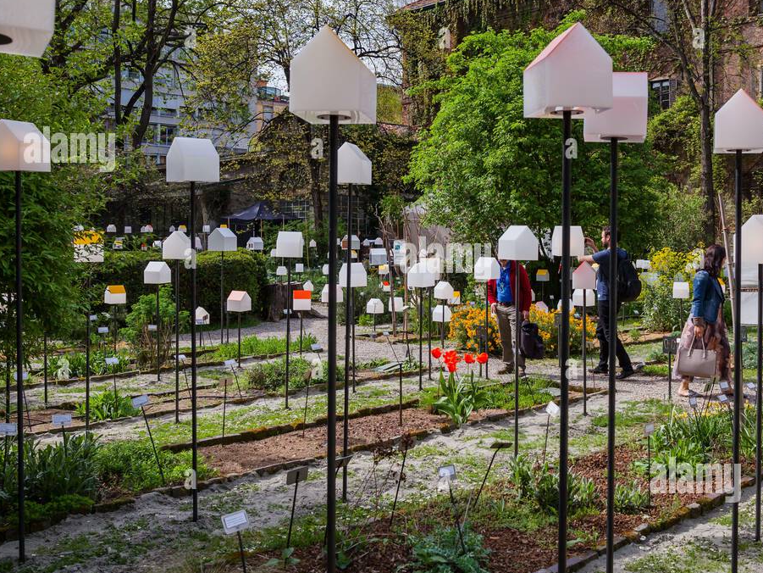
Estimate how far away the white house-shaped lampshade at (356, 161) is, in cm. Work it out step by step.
Opposite edges: (348, 142), (348, 185)
Physical span ≈ 30.6 cm
Span in the image = 185 - 142 = 43 px
Focal length ≈ 820 px
Distance from the camera = focal length · physical span / span in the image = 820 · 30.6 / 43 = 583.5 cm
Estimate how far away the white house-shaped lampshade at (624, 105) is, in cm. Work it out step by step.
Opposite edges: (619, 71), (619, 142)
Physical span ≈ 32.3 cm
Span in the image = 142 - 71 = 71 px
Distance from the camera = focal length · physical span / span in the image = 820 · 32.3 / 71 = 373.0 cm
